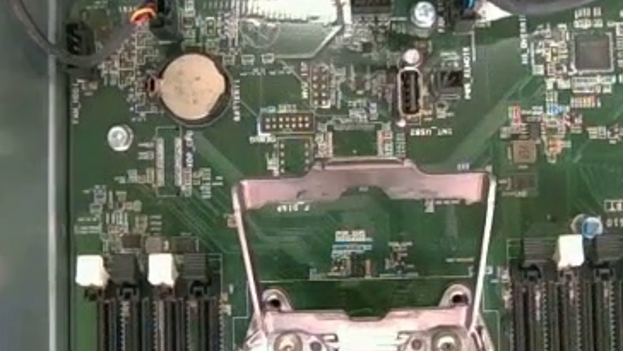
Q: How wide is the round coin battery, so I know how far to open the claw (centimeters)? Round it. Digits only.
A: 2
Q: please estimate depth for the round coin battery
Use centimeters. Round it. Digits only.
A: 20
